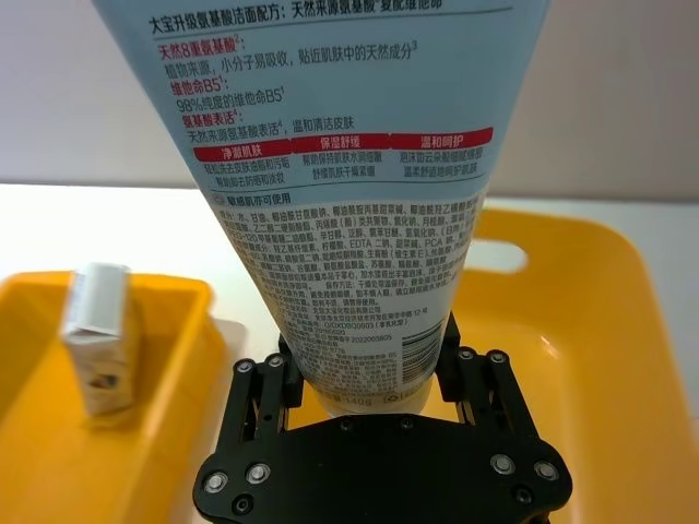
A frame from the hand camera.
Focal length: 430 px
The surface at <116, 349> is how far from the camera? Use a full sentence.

The estimated depth of the surface at <116, 349> from the camera is 0.278 meters.

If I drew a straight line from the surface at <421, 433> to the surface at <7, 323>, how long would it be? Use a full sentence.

From the surface at <421, 433> to the surface at <7, 323> it is 0.377 meters.

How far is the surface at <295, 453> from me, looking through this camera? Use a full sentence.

The surface at <295, 453> sits 0.112 meters from the camera.

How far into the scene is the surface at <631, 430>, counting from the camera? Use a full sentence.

From the look of it, the surface at <631, 430> is 0.253 meters from the camera.

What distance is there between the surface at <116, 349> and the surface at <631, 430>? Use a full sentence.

A straight line from the surface at <116, 349> to the surface at <631, 430> would be 0.324 meters long.

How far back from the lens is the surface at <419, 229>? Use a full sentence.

The distance from the camera to the surface at <419, 229> is 0.094 meters.

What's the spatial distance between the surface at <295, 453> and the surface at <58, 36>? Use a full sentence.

As the crow flies, the surface at <295, 453> to the surface at <58, 36> is 0.471 meters.

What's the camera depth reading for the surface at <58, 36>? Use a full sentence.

The camera sees the surface at <58, 36> at a depth of 0.402 meters.

